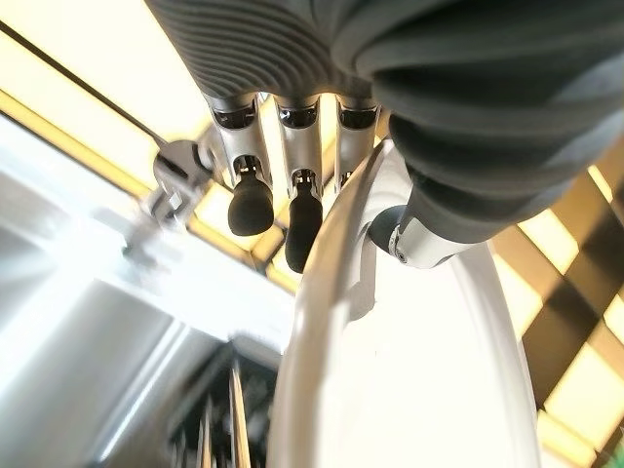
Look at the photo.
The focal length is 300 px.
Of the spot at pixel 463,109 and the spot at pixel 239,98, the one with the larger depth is the spot at pixel 239,98.
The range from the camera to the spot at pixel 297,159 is 14 centimetres.
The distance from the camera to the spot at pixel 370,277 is 14 centimetres.
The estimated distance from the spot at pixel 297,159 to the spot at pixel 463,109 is 9 centimetres.
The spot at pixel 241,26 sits 6 centimetres from the camera.
